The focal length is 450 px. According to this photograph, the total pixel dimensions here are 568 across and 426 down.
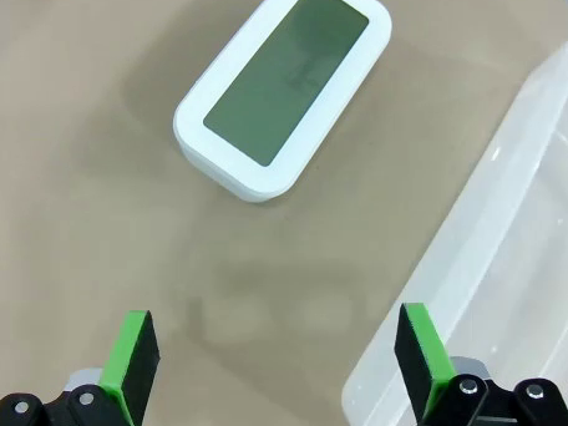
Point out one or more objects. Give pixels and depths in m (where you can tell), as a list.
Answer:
- bare clock (284,79): 0.230 m
- clear tub (542,279)

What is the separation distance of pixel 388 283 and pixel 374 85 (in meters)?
0.129

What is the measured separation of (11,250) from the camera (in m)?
0.238

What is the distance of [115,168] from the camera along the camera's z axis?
0.834 feet

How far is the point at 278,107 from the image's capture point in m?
0.228

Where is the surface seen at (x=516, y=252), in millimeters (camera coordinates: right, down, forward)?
(167, 30, 298)

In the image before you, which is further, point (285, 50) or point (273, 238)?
point (273, 238)

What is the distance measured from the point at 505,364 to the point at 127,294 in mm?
259

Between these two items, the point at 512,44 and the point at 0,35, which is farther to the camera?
the point at 512,44

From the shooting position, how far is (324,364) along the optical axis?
266mm

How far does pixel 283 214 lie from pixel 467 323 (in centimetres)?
14.6

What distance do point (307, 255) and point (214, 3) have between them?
17.4cm

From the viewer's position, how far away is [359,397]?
0.749 feet

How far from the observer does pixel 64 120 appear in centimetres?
25.0

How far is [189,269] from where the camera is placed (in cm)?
25.7

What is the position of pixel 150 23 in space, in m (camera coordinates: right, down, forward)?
(-0.086, -0.122, 0.266)

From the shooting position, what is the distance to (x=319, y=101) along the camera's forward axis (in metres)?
0.232

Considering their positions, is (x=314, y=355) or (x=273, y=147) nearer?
(x=273, y=147)
